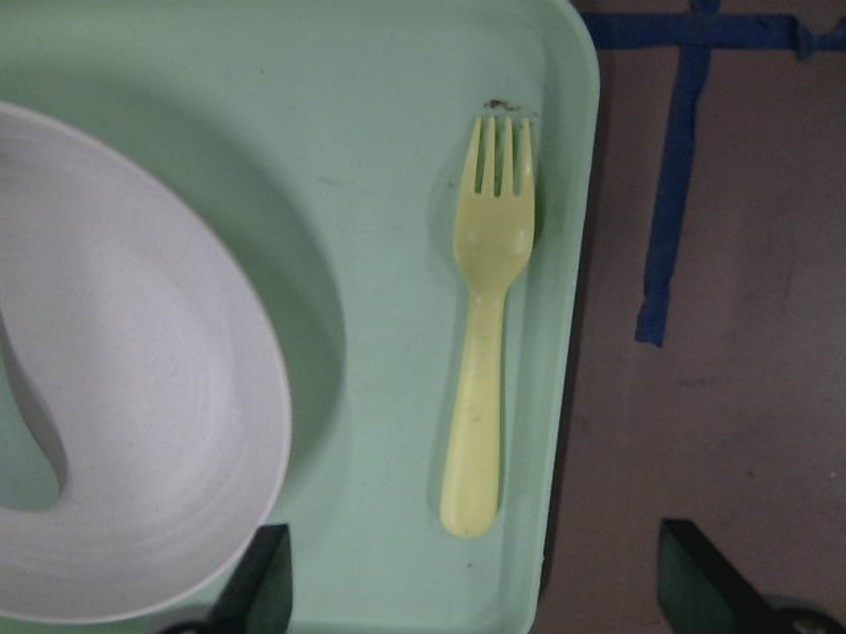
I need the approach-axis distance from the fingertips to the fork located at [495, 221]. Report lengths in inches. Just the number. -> 2
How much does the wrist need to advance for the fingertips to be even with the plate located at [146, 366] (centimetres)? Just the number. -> 7
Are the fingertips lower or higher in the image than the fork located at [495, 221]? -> lower
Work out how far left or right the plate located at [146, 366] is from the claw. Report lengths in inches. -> 5 left
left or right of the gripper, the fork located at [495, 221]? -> right
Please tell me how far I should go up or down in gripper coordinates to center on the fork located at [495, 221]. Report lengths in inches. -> 3 up
